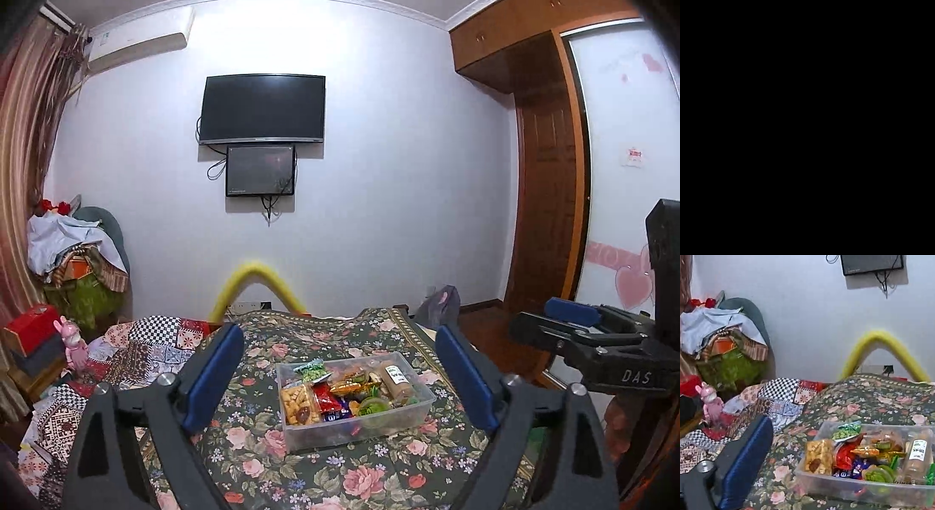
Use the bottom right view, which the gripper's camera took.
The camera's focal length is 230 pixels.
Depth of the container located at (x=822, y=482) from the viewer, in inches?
15.5 inches

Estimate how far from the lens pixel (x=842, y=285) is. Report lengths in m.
1.480 metres

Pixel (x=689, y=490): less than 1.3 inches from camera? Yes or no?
no

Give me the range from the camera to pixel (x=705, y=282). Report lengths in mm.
2019 millimetres

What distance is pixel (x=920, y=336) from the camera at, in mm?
1403 millimetres

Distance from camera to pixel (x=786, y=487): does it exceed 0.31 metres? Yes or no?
yes

